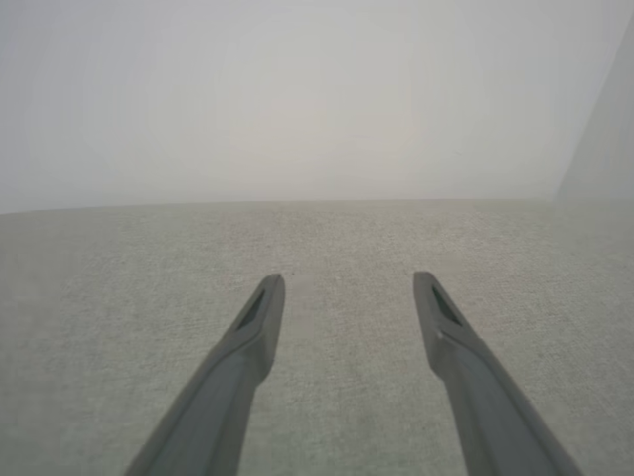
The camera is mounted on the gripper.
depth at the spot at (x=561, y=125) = 22.0 inches.
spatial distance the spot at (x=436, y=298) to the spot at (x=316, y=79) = 17.9 inches.
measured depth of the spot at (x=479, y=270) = 10.4 inches.
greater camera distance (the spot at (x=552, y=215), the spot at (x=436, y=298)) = The spot at (x=552, y=215).
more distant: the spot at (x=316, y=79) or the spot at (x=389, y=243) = The spot at (x=316, y=79).
